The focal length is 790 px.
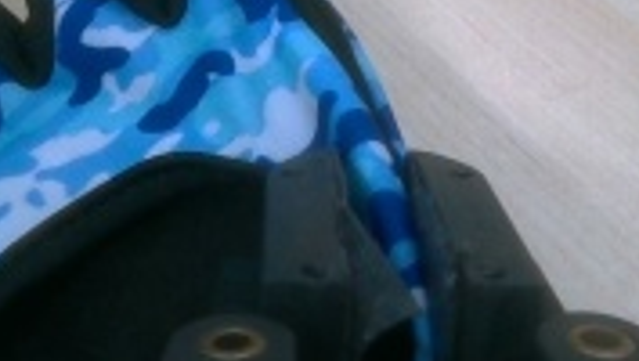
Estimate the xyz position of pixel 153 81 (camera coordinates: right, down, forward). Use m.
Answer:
(-0.022, -0.013, 0.103)

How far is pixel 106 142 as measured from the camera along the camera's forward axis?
9.9 centimetres

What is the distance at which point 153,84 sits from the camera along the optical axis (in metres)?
0.103

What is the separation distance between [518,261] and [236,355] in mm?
30

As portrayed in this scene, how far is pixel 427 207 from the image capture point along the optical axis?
9.0cm

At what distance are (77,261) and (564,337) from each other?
0.056 metres

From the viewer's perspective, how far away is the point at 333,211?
0.276 ft

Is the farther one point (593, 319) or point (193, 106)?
point (193, 106)

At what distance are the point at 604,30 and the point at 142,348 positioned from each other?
0.102 m

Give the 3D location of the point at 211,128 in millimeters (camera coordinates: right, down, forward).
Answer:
(-14, -7, 97)

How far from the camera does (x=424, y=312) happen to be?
0.278 ft

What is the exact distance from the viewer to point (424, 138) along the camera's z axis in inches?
5.78

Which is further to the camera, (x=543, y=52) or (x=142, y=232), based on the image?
(x=543, y=52)

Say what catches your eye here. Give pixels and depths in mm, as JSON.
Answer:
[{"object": "glove", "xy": [128, 110], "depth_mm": 102}]

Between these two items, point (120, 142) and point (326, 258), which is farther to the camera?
point (120, 142)

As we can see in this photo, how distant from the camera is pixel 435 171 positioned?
3.77 inches

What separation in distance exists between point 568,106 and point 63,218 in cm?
9.1

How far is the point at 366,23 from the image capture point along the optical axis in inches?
6.26
